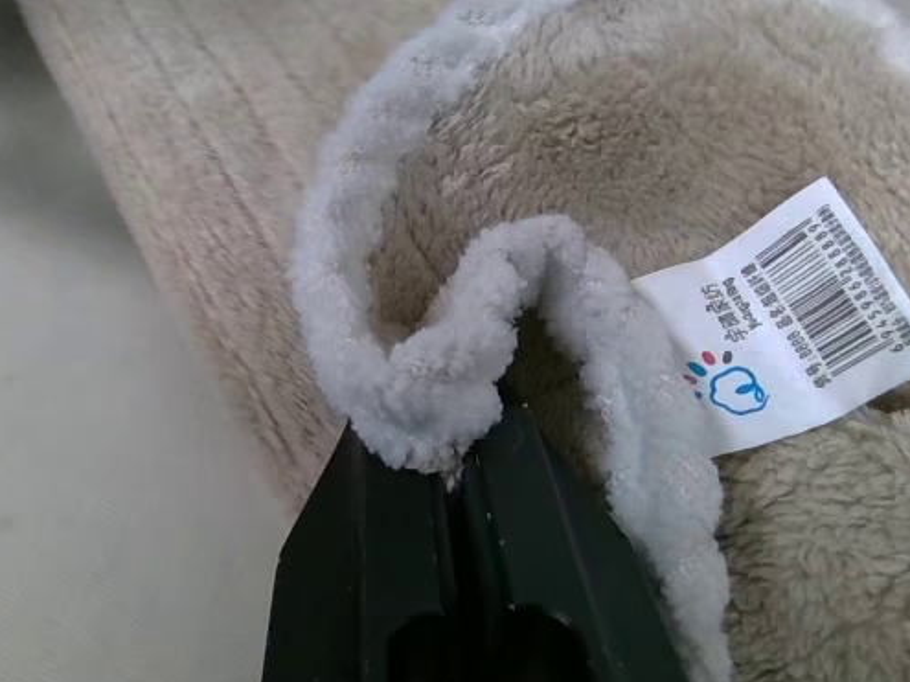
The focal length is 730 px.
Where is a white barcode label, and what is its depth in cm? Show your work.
Position in the image: (798, 306)
Opposite edges: (743, 232), (839, 417)
Span in pixels = √((839 - 743)² + (417 - 232)²) = 208 px
True span ≈ 2.7 cm
Depth = focal length × true span / span in pixels = 730 × 2.7 / 208 = 9.5 cm
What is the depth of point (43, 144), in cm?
16.0
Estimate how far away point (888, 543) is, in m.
0.079
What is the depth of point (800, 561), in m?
0.079
